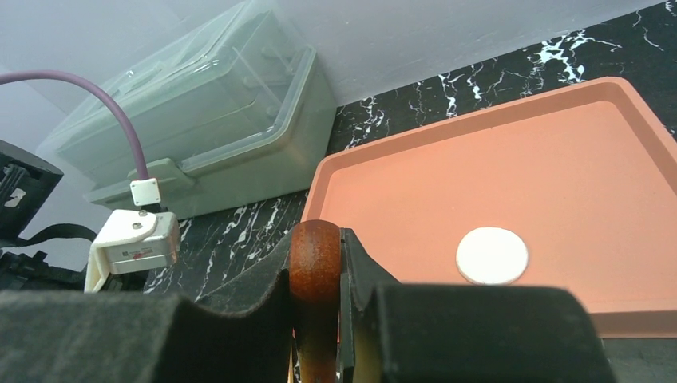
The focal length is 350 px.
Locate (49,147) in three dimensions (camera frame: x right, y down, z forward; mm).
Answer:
(-442, -73, 523)

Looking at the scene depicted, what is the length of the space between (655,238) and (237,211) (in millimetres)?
492

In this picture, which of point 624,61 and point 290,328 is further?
point 624,61

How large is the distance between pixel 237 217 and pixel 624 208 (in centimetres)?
46.8

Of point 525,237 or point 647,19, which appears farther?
point 647,19

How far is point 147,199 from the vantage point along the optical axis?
255 mm

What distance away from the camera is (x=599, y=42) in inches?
16.12

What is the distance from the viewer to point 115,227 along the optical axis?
0.749ft

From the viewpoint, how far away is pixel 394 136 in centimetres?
42.2

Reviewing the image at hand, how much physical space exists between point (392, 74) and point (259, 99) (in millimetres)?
240

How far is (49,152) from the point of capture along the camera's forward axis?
0.53 meters

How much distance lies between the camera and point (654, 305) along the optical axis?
207 mm

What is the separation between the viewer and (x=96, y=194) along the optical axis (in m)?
0.56

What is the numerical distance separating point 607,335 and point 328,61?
1.597ft

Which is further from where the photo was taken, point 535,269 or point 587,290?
point 535,269

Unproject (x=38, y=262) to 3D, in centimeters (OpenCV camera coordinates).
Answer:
(-21.5, 4.9, 24.5)

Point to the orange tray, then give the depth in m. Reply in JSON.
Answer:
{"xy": [446, 183], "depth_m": 0.365}

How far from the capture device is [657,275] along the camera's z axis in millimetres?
231
